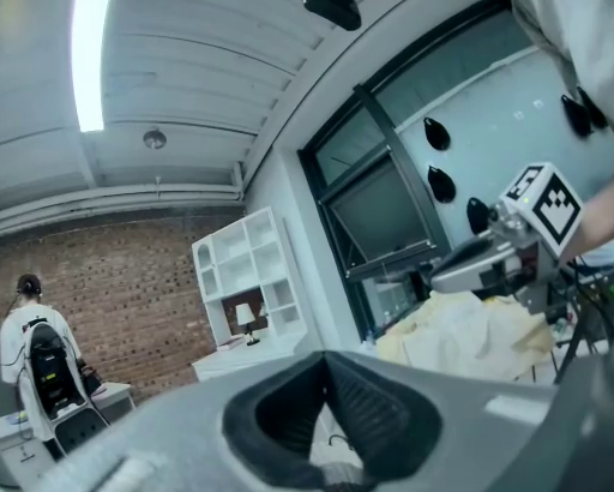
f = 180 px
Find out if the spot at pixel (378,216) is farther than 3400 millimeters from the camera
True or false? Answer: false
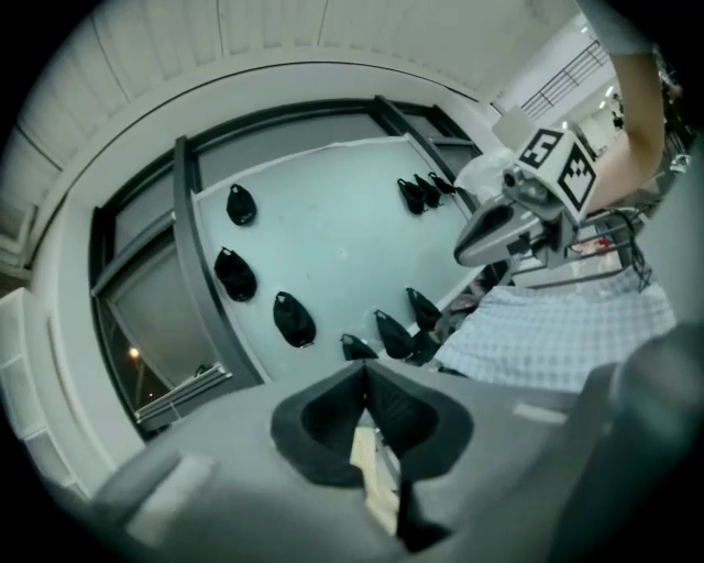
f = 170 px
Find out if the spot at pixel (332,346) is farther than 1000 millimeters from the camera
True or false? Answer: false
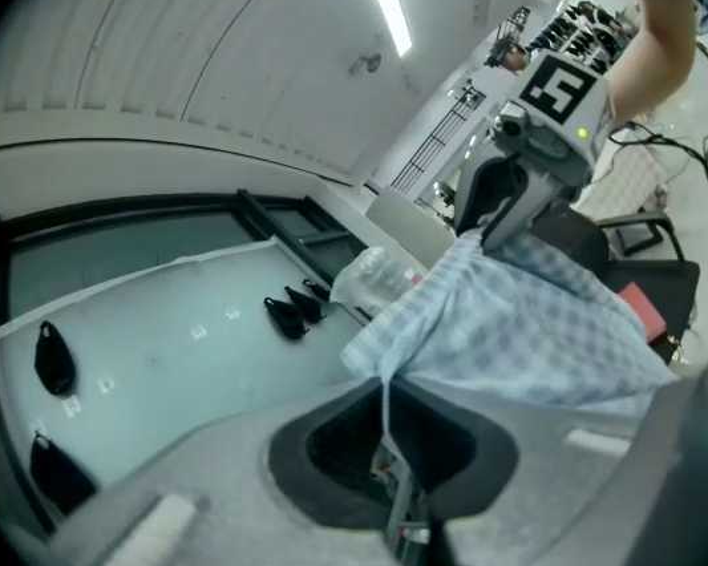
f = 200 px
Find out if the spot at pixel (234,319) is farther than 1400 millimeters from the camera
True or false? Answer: false
